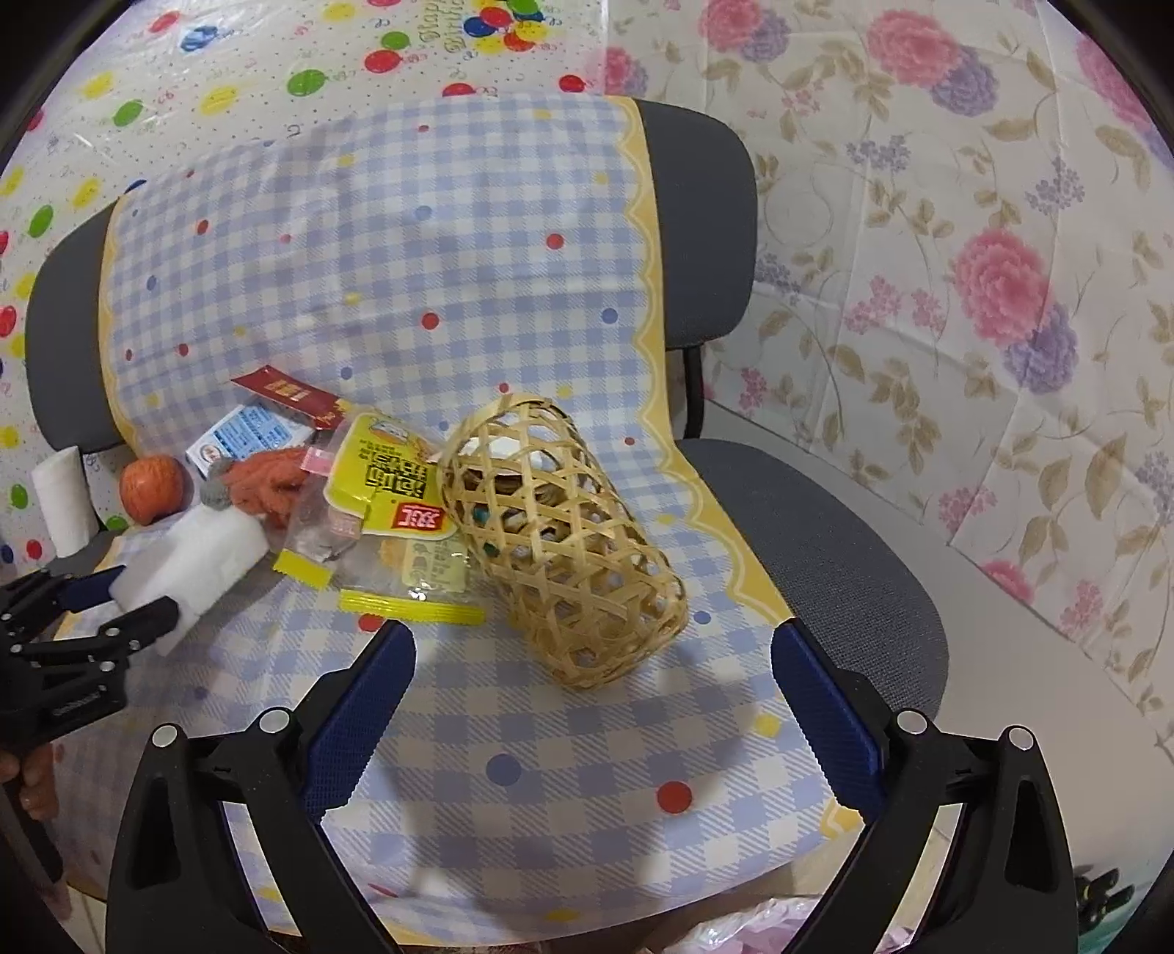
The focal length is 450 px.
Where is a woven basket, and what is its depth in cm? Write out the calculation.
Location: (540, 514)
Endpoints: (496, 580), (618, 496)
Apparent size = √((618 - 496)² + (580 - 496)²) = 148 px
Physical size ≈ 6.7 cm
Depth = focal length × physical size / apparent size = 450 × 6.7 / 148 = 20.4 cm
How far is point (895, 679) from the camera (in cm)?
19.8
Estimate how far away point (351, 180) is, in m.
0.278
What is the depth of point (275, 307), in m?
0.294
